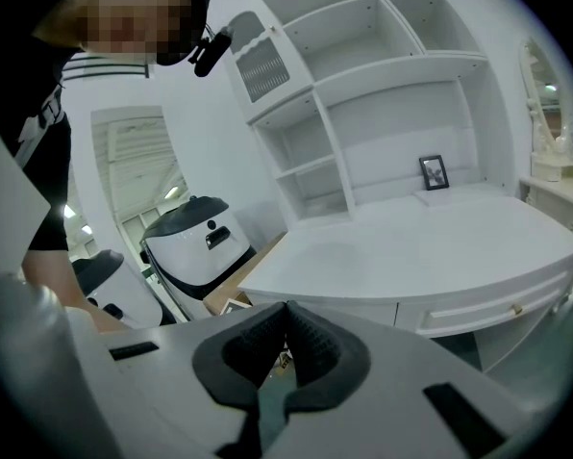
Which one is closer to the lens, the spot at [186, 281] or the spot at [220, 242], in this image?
The spot at [186, 281], I think.
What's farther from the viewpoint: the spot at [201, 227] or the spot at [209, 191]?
I think the spot at [209, 191].
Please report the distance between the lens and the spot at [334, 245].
Depth: 44.1cm.
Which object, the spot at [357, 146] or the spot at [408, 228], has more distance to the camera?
The spot at [357, 146], it's more distant.
